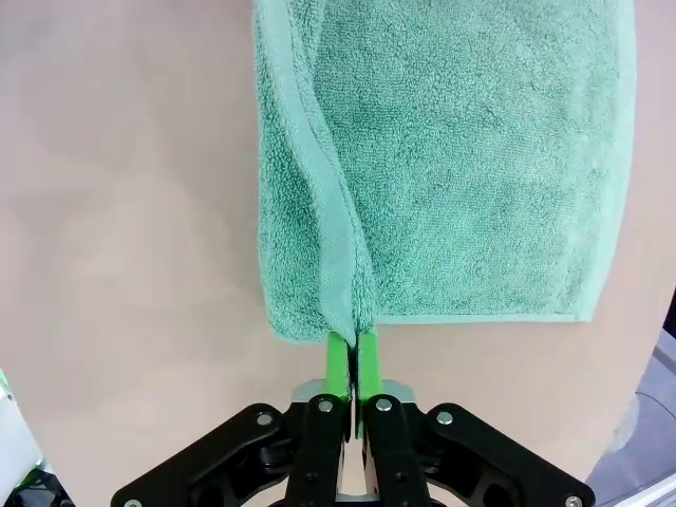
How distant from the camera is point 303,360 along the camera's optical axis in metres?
0.237

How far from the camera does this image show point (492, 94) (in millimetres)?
184

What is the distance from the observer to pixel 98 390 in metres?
0.240

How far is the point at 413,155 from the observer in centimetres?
19.4

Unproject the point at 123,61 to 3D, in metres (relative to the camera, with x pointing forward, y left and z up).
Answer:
(0.168, 0.120, 0.112)

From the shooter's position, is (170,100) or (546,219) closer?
(170,100)

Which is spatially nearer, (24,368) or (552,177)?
(552,177)

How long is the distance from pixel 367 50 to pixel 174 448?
308 mm

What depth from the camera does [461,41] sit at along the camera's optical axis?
0.173 metres

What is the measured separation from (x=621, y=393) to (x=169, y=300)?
1.291 feet

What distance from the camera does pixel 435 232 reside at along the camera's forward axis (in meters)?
0.210

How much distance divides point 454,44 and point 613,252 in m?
0.181

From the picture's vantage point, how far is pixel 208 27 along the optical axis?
6.56 inches

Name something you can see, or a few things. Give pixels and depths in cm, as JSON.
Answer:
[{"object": "towel", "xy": [465, 158], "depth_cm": 19.6}]

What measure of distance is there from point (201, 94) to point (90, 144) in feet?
0.245

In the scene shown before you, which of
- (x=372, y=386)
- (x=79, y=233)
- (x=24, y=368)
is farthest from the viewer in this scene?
(x=24, y=368)

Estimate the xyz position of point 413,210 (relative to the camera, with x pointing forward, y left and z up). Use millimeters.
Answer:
(204, -40, 28)

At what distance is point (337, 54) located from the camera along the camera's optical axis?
174 millimetres
